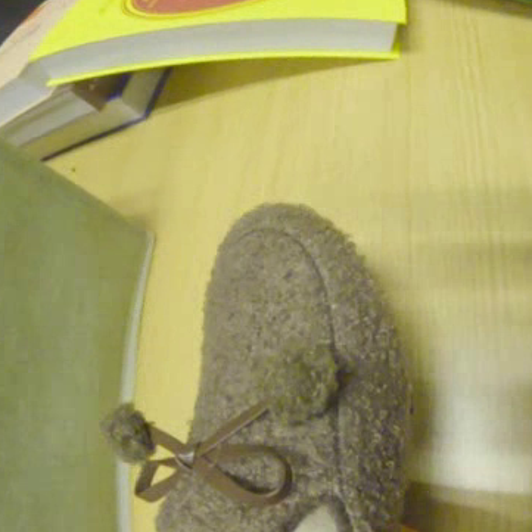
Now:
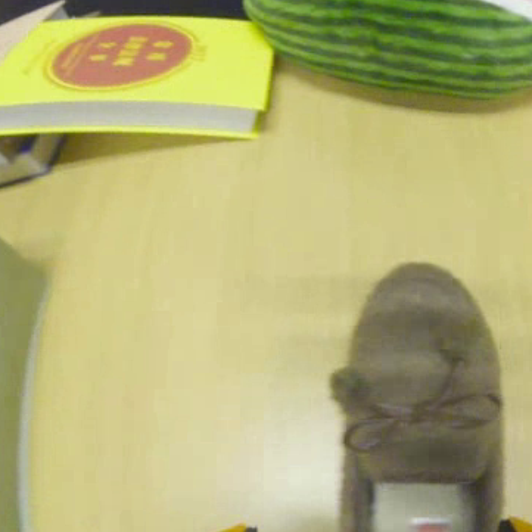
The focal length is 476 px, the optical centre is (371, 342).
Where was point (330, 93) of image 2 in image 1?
[480, 10]
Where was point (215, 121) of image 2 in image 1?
[346, 40]
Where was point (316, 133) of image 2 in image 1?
[473, 52]
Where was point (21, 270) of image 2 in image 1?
[112, 228]
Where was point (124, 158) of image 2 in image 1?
[235, 92]
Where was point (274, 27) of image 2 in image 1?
out of view
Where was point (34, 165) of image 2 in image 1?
[128, 111]
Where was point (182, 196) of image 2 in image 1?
[316, 127]
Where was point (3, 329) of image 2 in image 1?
[91, 302]
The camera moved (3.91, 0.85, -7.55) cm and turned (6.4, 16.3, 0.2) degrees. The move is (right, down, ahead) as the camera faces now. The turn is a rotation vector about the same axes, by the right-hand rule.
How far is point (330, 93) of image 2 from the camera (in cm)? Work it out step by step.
Match in image 1: (480, 10)
Lens distortion: too large to triangulate
Estimated depth ≈ 38.7 cm
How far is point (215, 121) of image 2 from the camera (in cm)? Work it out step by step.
Match in image 1: (346, 40)
Lens distortion: too large to triangulate
Estimated depth ≈ 33.7 cm
